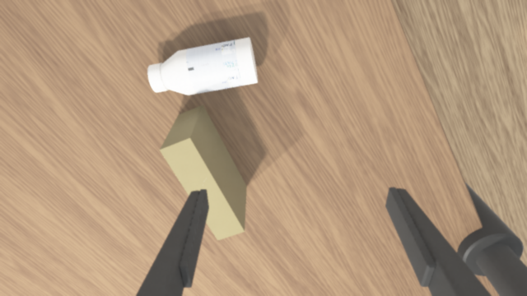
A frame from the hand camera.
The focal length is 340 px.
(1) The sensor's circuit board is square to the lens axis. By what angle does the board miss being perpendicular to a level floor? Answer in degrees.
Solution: About 62 deg
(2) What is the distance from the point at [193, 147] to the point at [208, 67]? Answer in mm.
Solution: About 83 millimetres
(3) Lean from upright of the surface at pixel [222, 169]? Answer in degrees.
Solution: About 0 deg
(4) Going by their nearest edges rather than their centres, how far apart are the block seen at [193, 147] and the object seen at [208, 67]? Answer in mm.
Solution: About 24 millimetres
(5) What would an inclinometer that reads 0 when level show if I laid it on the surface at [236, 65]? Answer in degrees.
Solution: About 9 deg
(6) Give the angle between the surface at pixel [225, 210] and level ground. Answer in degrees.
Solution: About 1 deg
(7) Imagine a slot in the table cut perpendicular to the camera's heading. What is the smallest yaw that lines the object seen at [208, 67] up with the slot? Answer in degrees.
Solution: About 10 deg
